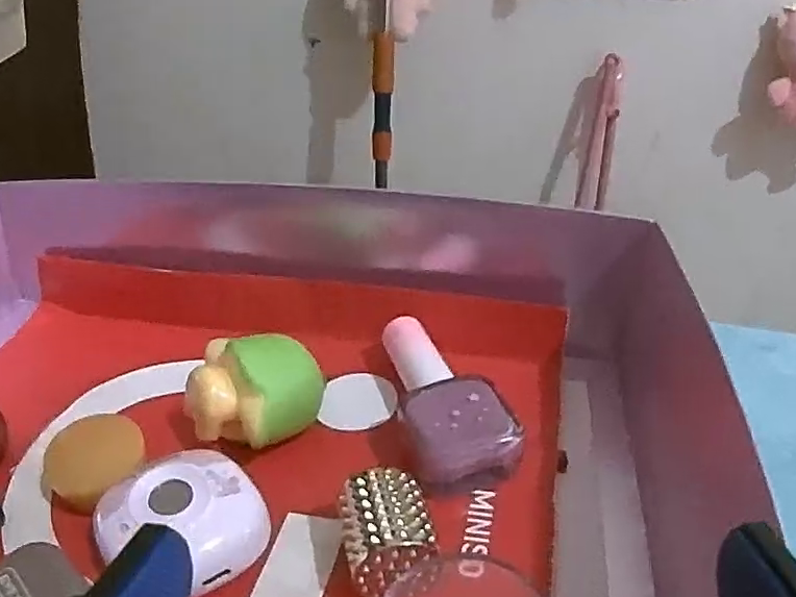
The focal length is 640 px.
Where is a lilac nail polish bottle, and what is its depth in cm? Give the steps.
Position in the image: (464, 433)
Edges: (399, 414), (490, 384)
Size in pixels = √((490 − 399)² + (414 − 384)²) = 96 px
Actual size ≈ 3.2 cm
Depth = focal length × actual size / size in pixels = 640 × 3.2 / 96 = 21.3 cm
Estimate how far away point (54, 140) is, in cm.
107.3
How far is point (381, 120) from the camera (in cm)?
97.8
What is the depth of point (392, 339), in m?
0.242
